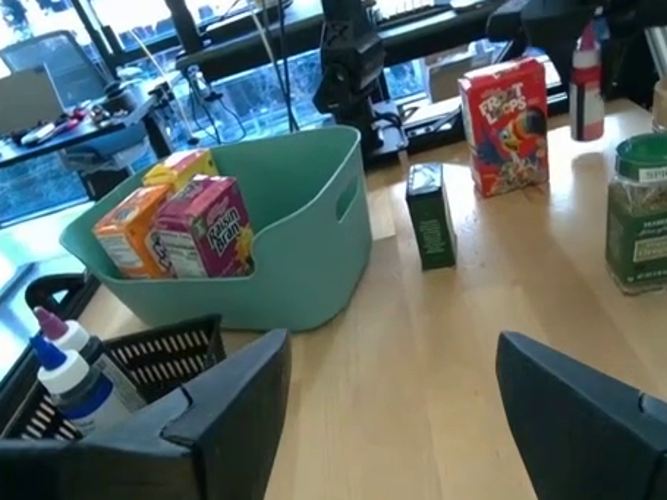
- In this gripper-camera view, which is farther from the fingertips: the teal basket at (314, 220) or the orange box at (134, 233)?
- The orange box
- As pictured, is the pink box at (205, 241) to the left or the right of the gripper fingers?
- Left
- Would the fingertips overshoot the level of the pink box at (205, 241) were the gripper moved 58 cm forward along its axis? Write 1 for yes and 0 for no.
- 1
